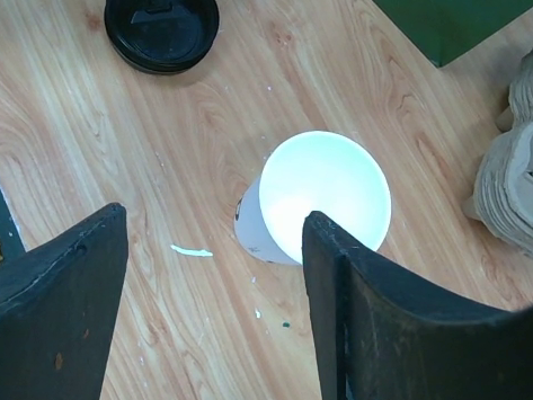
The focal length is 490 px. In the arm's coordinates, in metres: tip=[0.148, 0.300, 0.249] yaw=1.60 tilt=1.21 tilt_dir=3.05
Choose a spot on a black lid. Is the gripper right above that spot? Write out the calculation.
Black lid: at (159, 2)
Where the gripper would land: (142, 273)
Gap right in the image ≈ 0.000 m
Gap up in the image ≈ 0.221 m
Image right, in the arm's axes = (cos(yaw), sin(yaw)) = (cos(1.60), sin(1.60)) = (-0.029, 1.000)
Image up, in the arm's axes = (-sin(yaw), cos(yaw)) = (-1.000, -0.029)
Move = gap right × image right + gap up × image up = 0.000 × (-0.029, 1.000) + 0.221 × (-1.000, -0.029) = (-0.221, -0.006) m
Goal = tip + move = (0.148, 0.300) + (-0.221, -0.006) = (-0.073, 0.294) m
Length of the move = √((-0.221)² + (-0.006)²) = 0.221 m
Lined up (within 0.02 m)? 0.221 ≥ 0.02, so no
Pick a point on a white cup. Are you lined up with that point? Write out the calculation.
White cup: at (322, 176)
Where the gripper would land: (142, 273)
Gap right in the image ≈ 0.100 m
Gap up in the image ≈ 0.052 m
Image right, in the arm's axes = (cos(yaw), sin(yaw)) = (cos(1.60), sin(1.60)) = (-0.029, 1.000)
Image up, in the arm's axes = (-sin(yaw), cos(yaw)) = (-1.000, -0.029)
Move = gap right × image right + gap up × image up = 0.100 × (-0.029, 1.000) + 0.052 × (-1.000, -0.029) = (-0.055, 0.098) m
Goal = tip + move = (0.148, 0.300) + (-0.055, 0.098) = (0.093, 0.398) m
Length of the move = √((-0.055)² + 0.098²) = 0.112 m
Lined up (within 0.02 m)? 0.112 ≥ 0.02, so no
